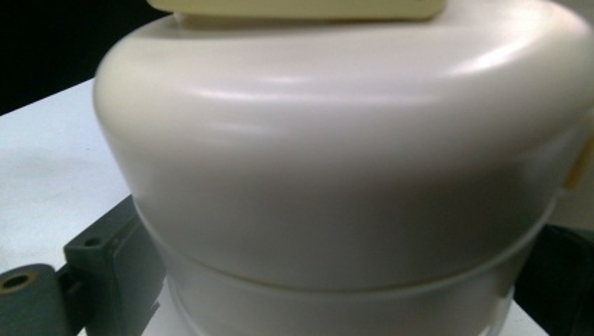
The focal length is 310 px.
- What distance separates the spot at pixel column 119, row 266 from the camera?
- About 6.1cm from the camera.
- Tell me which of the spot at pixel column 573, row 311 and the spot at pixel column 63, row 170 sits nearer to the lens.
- The closer one is the spot at pixel column 573, row 311.
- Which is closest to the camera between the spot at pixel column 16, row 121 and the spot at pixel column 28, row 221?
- The spot at pixel column 28, row 221.
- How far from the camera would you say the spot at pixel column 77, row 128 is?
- About 28.2cm.
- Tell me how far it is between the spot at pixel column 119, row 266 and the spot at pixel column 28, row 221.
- About 18.1cm apart.
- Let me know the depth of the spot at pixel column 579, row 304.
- Somewhere near 6.2cm.
